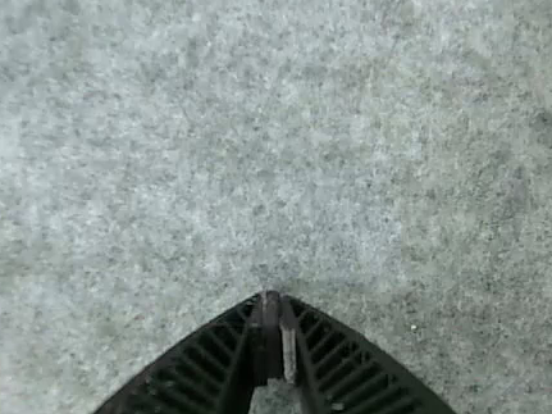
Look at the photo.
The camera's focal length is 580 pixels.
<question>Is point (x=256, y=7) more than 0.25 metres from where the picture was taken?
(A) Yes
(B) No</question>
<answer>(B)</answer>
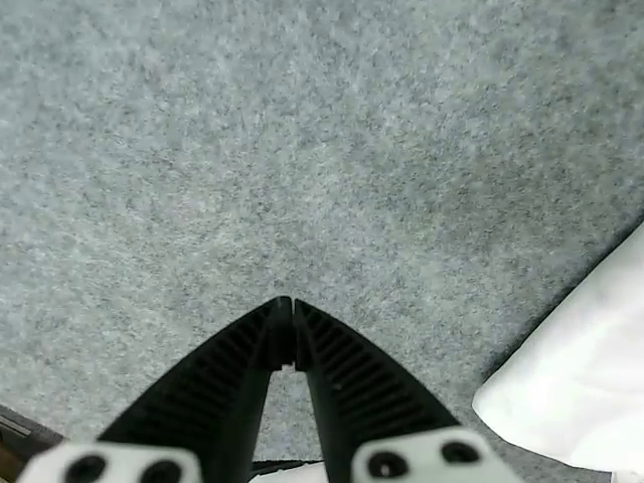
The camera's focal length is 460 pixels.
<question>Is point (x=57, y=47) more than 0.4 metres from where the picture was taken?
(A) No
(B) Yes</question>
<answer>(A)</answer>
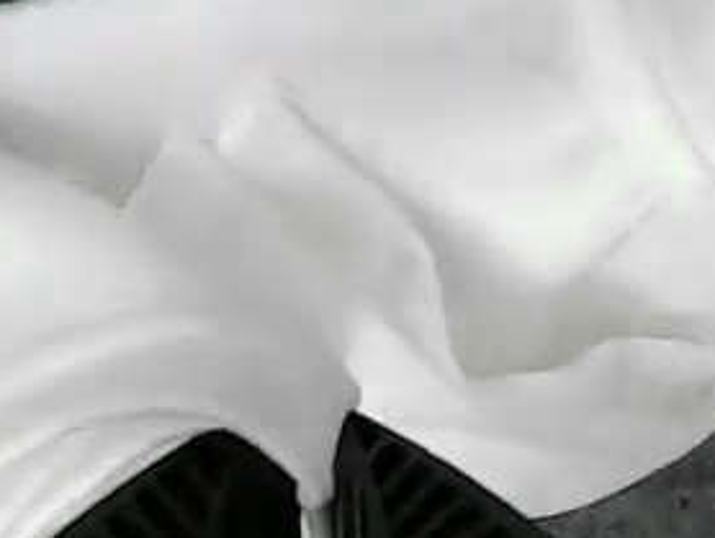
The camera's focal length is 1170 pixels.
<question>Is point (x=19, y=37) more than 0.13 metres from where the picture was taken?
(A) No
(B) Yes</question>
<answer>(B)</answer>
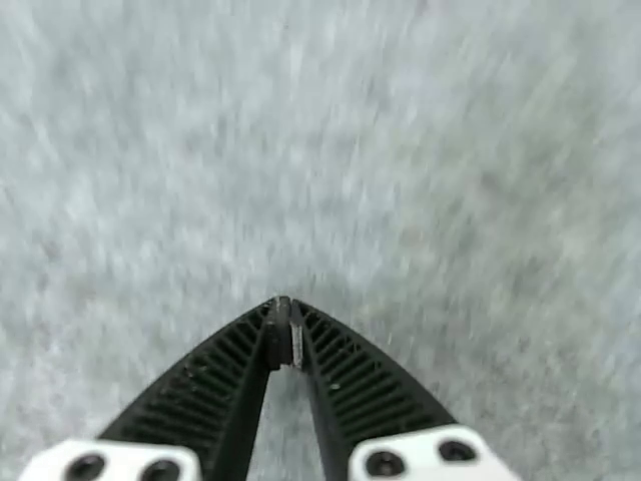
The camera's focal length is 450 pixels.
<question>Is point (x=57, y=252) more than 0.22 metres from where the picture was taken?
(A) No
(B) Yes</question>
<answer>(A)</answer>
